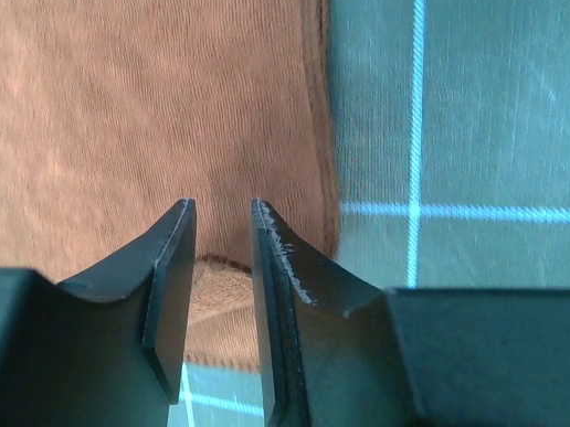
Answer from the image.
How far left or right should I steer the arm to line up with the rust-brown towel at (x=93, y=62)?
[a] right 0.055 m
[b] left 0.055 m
[b]

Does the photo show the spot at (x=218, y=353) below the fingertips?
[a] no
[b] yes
[b]

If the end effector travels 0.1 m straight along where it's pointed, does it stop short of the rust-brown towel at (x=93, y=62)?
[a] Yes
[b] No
[b]

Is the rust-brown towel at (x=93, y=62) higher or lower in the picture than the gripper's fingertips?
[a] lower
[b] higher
[b]

